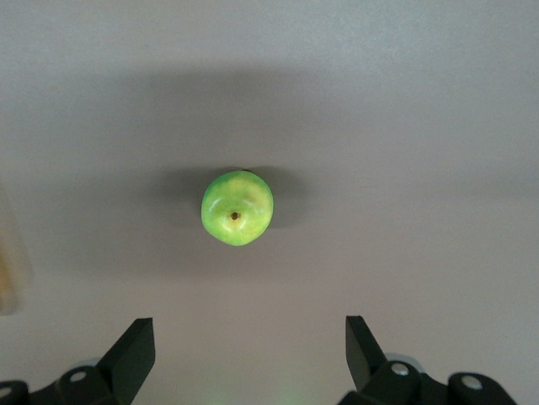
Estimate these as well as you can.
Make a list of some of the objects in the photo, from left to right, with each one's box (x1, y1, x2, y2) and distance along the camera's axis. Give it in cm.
- blurry yellow object: [0, 183, 30, 316], 46.5 cm
- green apple: [201, 170, 274, 246], 34.0 cm

